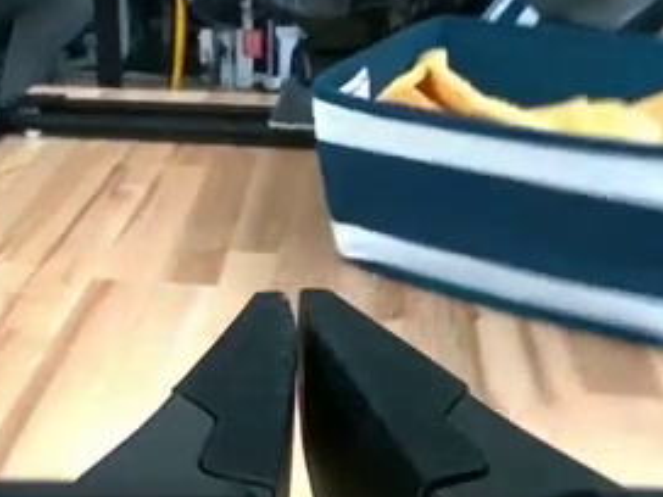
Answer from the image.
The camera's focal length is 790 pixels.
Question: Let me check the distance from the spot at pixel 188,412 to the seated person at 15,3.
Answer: about 326.8 cm

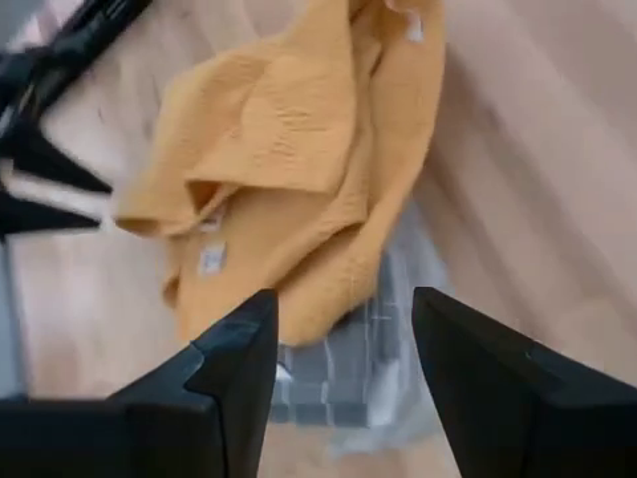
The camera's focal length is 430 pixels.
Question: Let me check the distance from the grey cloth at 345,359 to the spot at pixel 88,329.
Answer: about 36.8 cm

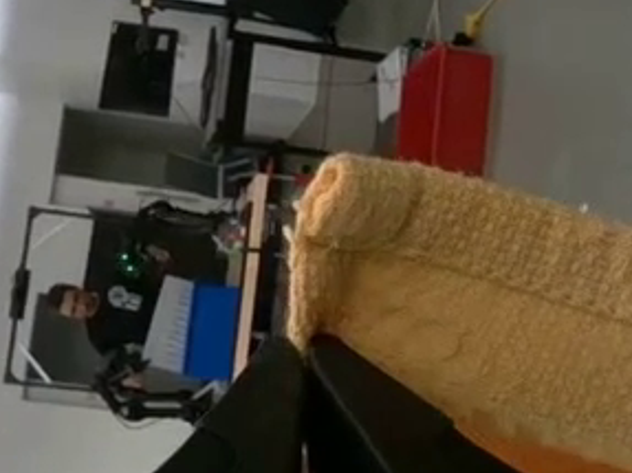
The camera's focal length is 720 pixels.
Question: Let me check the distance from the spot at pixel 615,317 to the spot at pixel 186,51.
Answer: about 360.4 cm

